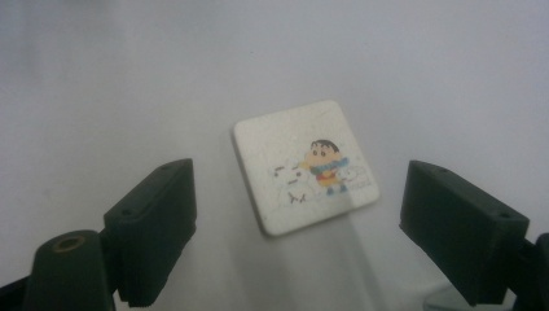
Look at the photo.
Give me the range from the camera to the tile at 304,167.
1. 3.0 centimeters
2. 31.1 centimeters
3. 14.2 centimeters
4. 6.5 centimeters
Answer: 3. 14.2 centimeters
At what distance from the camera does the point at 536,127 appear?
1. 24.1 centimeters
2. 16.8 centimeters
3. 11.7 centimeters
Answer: 2. 16.8 centimeters
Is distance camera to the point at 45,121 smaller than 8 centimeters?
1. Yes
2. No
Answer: 2. No
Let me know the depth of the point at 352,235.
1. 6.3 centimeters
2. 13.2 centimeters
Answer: 2. 13.2 centimeters
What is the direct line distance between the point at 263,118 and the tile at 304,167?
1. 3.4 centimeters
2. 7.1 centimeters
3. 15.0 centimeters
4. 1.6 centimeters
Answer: 1. 3.4 centimeters
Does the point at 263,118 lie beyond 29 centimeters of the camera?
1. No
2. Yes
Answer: 1. No
